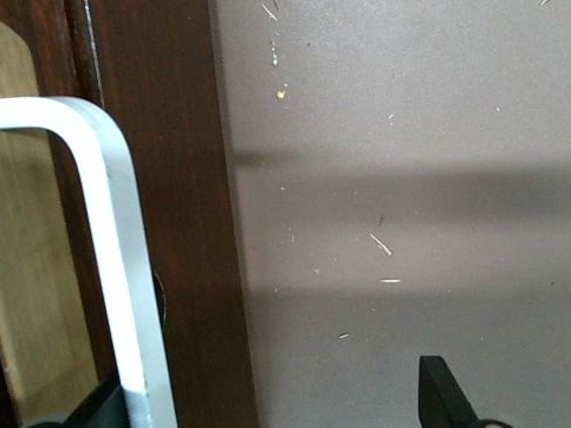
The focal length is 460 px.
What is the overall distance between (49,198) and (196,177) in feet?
0.314

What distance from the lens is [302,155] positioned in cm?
25.9

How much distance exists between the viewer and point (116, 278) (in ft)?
0.389

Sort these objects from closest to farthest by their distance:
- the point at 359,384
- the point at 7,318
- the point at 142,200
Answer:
the point at 7,318
the point at 142,200
the point at 359,384

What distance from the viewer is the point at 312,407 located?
0.996 ft

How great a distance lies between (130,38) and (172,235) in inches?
3.20

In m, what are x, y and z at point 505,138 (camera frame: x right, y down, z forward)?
(0.115, -0.039, 0.230)

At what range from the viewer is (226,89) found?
25.9 cm

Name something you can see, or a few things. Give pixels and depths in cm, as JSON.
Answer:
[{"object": "handle", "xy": [119, 260], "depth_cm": 11.7}, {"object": "pale wood strip", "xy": [1, 235], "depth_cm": 12.0}]

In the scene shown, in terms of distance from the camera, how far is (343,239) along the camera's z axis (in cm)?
26.7

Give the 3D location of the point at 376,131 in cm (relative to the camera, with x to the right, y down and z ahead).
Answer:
(5.0, -4.5, 24.6)

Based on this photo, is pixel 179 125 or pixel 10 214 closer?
pixel 10 214

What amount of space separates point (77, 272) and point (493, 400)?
245 millimetres

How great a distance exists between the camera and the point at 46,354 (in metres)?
0.133

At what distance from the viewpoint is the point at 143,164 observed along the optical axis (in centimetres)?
18.0

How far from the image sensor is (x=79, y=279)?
146mm

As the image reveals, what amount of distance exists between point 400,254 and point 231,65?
5.65 inches

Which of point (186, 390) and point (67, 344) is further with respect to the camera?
point (186, 390)
